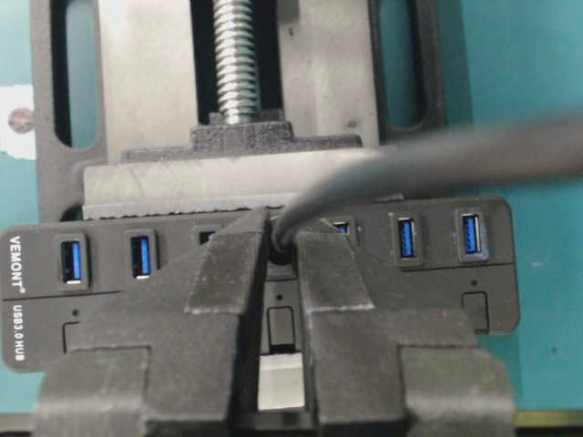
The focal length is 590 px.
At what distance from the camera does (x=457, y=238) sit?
184 millimetres

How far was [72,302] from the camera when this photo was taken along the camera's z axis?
176 mm

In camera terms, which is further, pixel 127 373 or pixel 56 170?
pixel 56 170

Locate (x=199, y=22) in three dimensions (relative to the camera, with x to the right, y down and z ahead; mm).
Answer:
(-31, -70, 205)

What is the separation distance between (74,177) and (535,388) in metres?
0.204

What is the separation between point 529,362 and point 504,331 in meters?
0.076

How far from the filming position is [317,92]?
20.0 centimetres

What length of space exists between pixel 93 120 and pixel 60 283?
8.4 cm

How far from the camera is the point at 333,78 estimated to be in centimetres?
20.1

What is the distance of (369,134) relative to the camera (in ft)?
0.650

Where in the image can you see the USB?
[300, 214]

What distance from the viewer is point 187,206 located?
180mm

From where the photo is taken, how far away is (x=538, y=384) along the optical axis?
0.248 m

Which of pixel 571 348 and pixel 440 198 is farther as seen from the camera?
pixel 571 348

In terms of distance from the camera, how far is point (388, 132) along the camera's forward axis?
226mm

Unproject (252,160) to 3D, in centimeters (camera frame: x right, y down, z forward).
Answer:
(-1.1, -2.0, 18.2)

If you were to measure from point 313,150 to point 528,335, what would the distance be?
0.435 feet

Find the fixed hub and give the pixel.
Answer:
[427, 283]

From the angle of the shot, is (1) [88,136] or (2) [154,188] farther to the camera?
(1) [88,136]
